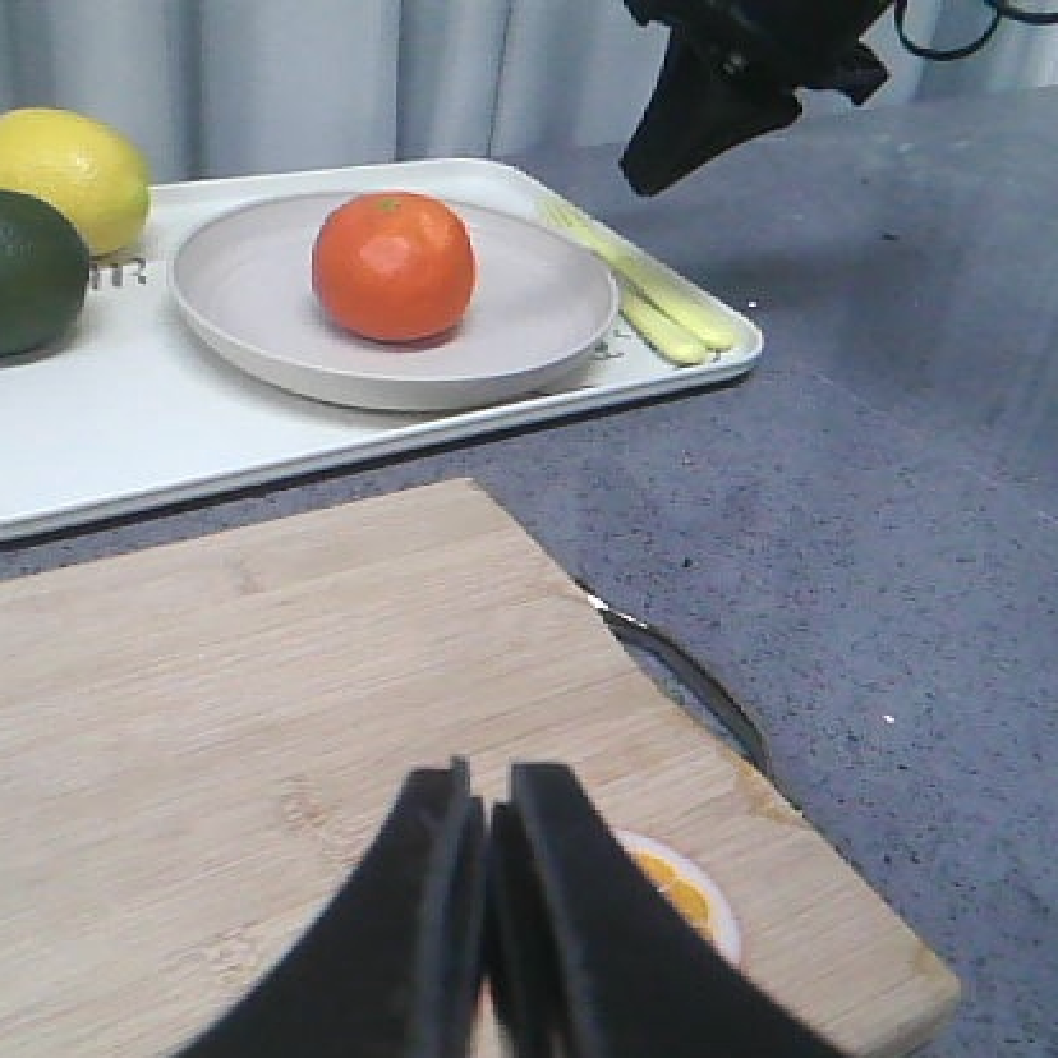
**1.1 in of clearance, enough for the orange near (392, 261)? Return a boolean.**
false

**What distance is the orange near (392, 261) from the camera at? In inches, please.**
approximately 20.4 in

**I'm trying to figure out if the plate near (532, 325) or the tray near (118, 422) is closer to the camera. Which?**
the tray

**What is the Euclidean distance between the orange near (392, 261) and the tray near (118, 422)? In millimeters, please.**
approximately 129 mm

